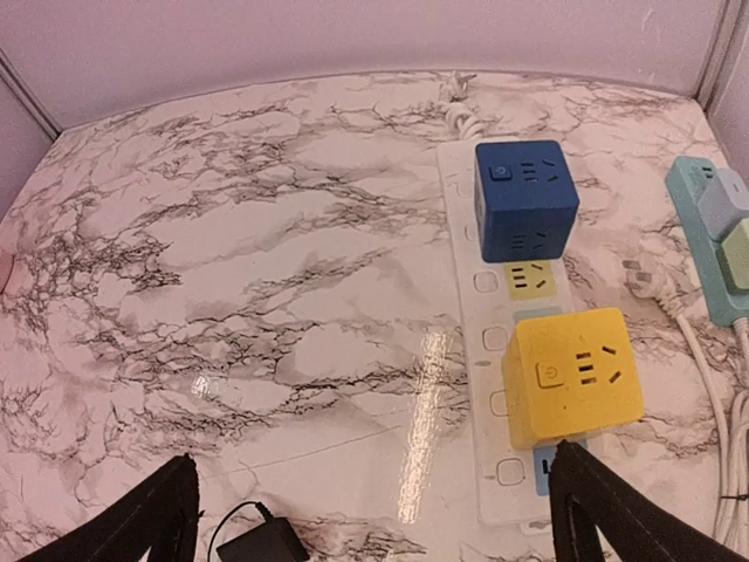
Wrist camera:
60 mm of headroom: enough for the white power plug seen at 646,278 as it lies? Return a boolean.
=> true
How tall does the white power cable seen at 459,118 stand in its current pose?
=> 32 mm
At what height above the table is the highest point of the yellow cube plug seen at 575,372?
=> 91 mm
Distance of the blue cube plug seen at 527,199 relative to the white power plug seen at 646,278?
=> 121 mm
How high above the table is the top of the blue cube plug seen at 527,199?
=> 91 mm
